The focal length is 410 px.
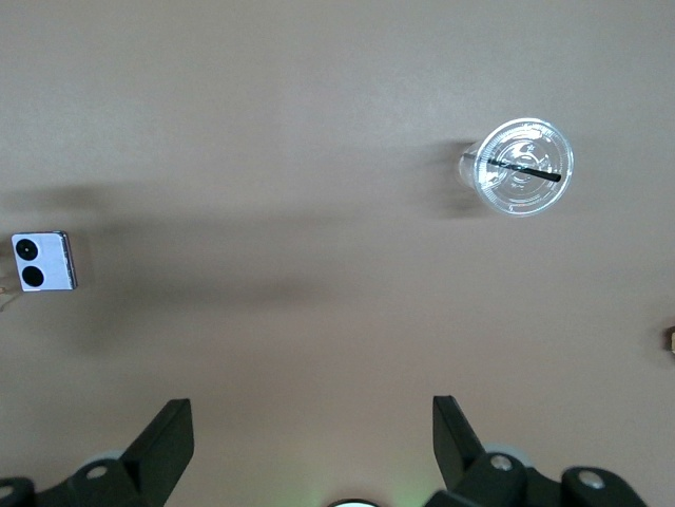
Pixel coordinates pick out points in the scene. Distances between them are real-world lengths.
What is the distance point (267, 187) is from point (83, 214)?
0.27 meters

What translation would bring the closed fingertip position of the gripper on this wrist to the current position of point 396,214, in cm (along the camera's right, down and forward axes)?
(8.8, -11.5, 40.0)

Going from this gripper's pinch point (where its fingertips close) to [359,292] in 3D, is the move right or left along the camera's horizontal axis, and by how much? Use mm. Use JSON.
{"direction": "right", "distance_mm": 38}

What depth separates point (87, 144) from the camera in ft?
1.82

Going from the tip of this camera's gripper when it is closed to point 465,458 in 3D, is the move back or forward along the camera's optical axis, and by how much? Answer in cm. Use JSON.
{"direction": "back", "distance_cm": 5.0}

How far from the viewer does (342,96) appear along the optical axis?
1.741 feet

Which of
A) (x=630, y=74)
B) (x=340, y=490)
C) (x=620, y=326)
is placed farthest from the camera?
(x=340, y=490)

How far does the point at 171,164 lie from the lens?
1.833ft

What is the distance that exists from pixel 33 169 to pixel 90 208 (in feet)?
0.30

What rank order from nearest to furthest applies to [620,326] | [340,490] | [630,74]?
[630,74] < [620,326] < [340,490]

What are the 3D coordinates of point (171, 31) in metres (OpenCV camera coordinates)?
(-0.217, -0.288, 0.521)

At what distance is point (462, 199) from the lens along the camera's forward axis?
555 mm

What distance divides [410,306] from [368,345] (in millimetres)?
86

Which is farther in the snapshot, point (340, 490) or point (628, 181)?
point (340, 490)

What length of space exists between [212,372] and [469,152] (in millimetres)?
493

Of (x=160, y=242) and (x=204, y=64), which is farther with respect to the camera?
(x=160, y=242)

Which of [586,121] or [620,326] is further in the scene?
[620,326]

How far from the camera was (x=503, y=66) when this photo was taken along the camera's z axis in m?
0.51

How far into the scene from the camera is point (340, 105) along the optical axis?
53.3 cm

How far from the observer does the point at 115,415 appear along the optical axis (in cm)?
65.4

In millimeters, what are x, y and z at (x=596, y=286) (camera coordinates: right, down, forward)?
(364, 45, 575)

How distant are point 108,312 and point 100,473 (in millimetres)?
587

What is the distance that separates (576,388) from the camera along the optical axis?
0.61m

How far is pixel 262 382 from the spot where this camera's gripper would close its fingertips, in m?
0.50

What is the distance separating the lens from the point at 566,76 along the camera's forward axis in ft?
1.69

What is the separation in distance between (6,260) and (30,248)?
0.06 metres

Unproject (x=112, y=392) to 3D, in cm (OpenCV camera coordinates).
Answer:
(-36.2, 21.8, 64.4)
